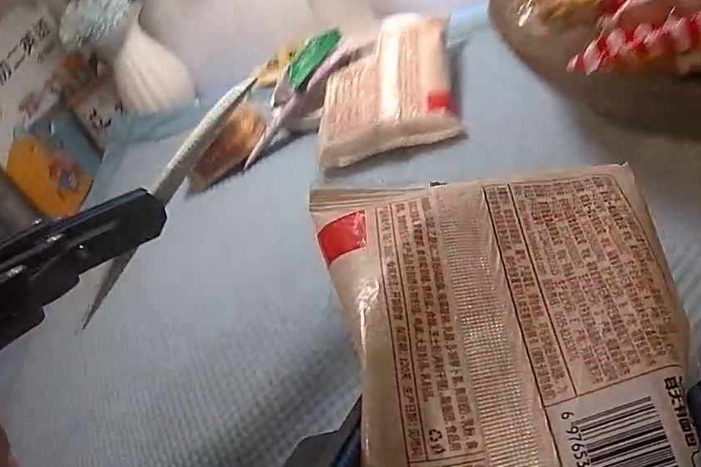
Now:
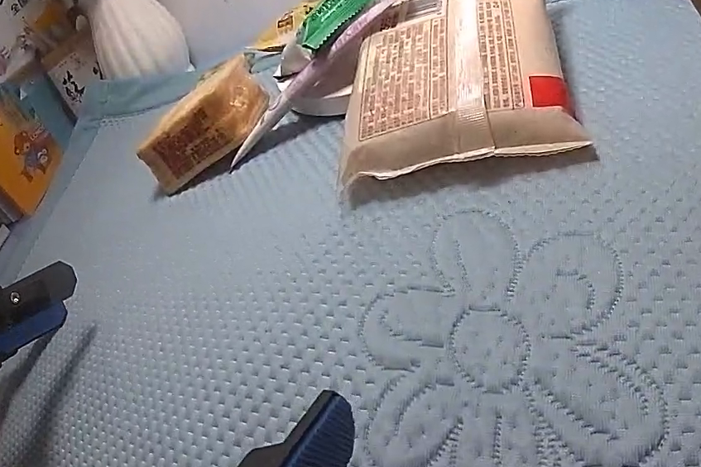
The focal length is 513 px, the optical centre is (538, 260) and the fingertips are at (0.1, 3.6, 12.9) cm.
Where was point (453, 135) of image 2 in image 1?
[382, 134]
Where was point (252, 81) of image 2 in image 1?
[254, 109]
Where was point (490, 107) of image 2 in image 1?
[402, 115]
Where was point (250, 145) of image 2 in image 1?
[256, 153]
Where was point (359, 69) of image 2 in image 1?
[326, 97]
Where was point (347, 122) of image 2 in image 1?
[320, 132]
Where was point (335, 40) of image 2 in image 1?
[309, 79]
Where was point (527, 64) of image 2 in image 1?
[426, 84]
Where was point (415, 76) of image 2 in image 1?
[360, 99]
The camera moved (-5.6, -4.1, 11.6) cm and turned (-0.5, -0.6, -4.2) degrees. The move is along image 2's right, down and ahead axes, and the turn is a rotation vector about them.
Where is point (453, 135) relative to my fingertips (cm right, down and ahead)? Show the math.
In image 1: (382, 134)
Lens distortion: too large to triangulate
Estimated depth ≈ 18.9 cm
Right of the camera ≈ -3.2 cm
Down from the camera ≈ -4.8 cm
Offset = (right, down, depth) - fingertips = (-3.2, -4.8, 18.9) - (0.1, 3.6, 12.9) = (-3.3, -8.4, 6.0) cm
Between the fingers? no
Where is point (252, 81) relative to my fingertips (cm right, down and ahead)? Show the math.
In image 1: (254, 109)
Lens distortion: too large to triangulate
Estimated depth ≈ 25.2 cm
Right of the camera ≈ -16.7 cm
Down from the camera ≈ -10.5 cm
Offset = (right, down, depth) - fingertips = (-16.7, -10.5, 25.2) - (0.1, 3.6, 12.9) = (-16.8, -14.1, 12.3) cm
Between the fingers? no
